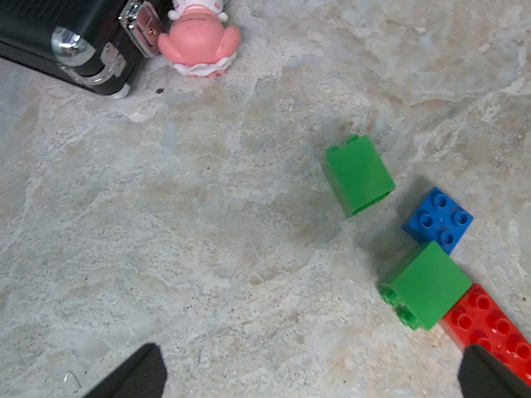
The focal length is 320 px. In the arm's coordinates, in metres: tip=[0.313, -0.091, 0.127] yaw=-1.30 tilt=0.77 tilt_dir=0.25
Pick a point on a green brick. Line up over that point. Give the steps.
Green brick: at (358, 176)
Going straight down, the gripper lands at: (308, 312)
Error right in the image ≈ 0.033 m
Error up in the image ≈ 0.078 m
Image right, in the arm's axes = (cos(yaw), sin(yaw)) = (cos(-1.30), sin(-1.30)) = (0.267, -0.964)
Image up, in the arm's axes = (-sin(yaw), cos(yaw)) = (0.964, 0.267)
Move = error right × image right + error up × image up = 0.033 × (0.267, -0.964) + 0.078 × (0.964, 0.267) = (0.084, -0.011) m
New position = tip + move = (0.313, -0.091) + (0.084, -0.011) = (0.397, -0.102) m
Length of the move = √(0.084² + (-0.011)²) = 0.085 m
Lined up to begin with (within 0.02 m)? 0.085 ≥ 0.02, so no
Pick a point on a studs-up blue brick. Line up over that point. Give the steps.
Studs-up blue brick: at (439, 221)
Going straight down, the gripper lands at: (308, 312)
Error right in the image ≈ 0.086 m
Error up in the image ≈ 0.053 m
Image right, in the arm's axes = (cos(yaw), sin(yaw)) = (cos(-1.30), sin(-1.30)) = (0.267, -0.964)
Image up, in the arm's axes = (-sin(yaw), cos(yaw)) = (0.964, 0.267)
Move = error right × image right + error up × image up = 0.086 × (0.267, -0.964) + 0.053 × (0.964, 0.267) = (0.074, -0.069) m
New position = tip + move = (0.313, -0.091) + (0.074, -0.069) = (0.387, -0.160) m
Length of the move = √(0.074² + (-0.069)²) = 0.101 m
Lined up to begin with (within 0.02 m)? 0.101 ≥ 0.02, so no
